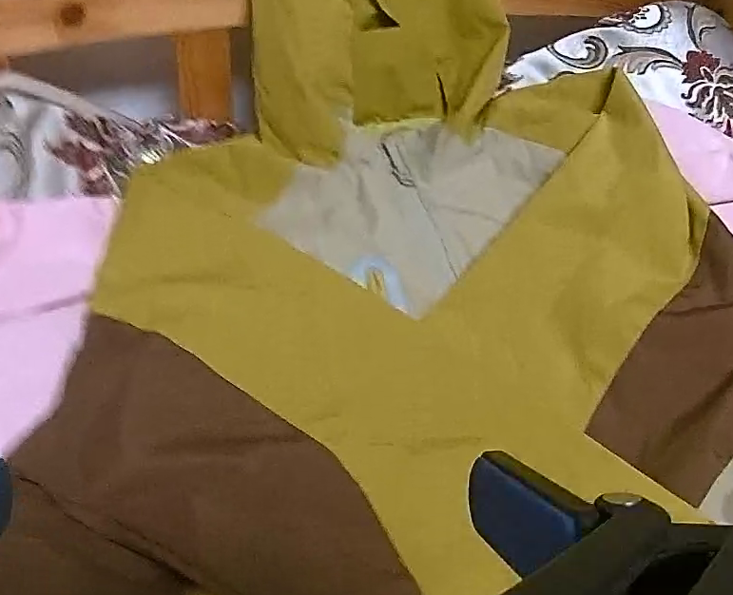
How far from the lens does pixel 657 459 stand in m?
0.389

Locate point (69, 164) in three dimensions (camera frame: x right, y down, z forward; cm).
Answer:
(-23.0, -10.5, 51.7)

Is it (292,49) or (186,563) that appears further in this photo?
(292,49)

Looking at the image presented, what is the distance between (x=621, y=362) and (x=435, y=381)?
5.18 inches

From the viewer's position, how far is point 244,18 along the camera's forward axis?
21.89 inches

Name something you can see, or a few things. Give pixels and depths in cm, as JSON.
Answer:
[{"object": "wooden headboard", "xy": [62, 21], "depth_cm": 50.5}, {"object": "hooded jacket", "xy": [385, 382], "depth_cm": 38.3}]

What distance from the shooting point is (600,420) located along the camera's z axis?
1.362 feet

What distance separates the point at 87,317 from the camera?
16.12 inches

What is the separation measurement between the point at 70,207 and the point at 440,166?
28.0cm

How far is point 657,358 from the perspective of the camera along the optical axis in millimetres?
425

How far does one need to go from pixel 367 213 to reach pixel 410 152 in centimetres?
7.3

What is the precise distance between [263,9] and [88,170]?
189 mm

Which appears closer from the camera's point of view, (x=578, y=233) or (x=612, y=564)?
(x=612, y=564)

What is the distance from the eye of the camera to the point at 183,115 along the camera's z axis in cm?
59.2

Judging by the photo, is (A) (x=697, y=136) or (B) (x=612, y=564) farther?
(A) (x=697, y=136)

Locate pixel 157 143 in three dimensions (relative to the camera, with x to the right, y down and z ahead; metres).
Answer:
(-0.169, -0.127, 0.555)

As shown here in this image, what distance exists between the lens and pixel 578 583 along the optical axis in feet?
0.251

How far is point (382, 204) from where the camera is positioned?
0.504 meters
